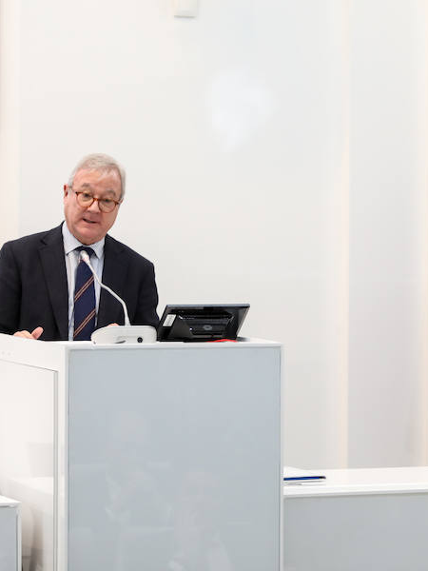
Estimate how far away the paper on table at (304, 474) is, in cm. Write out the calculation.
Opposite edges: (283, 474), (326, 477)
Actual size across the view ≈ 12.0 cm
Size in the image = sqrt((326 - 283)^2 + (477 - 474)^2) = 43 px
Focal length ≈ 1920 px
Distance = focal length * actual size / size in the image = 1920 * 12.0 / 43 = 535.8 cm
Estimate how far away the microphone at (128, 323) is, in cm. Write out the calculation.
Opposite edges: (79, 255), (155, 340)
Actual size across the view ≈ 25.1 cm
Size in the image = sqrt((155 - 79)^2 + (340 - 255)^2) = 114 px
Distance = focal length * actual size / size in the image = 1920 * 25.1 / 114 = 422.7 cm
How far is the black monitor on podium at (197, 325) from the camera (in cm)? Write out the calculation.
Opposite edges: (158, 323), (243, 322)
Actual size across the view ≈ 19.4 cm
Size in the image = sqrt((243 - 158)^2 + (323 - 322)^2) = 85 px
Distance = focal length * actual size / size in the image = 1920 * 19.4 / 85 = 438.2 cm
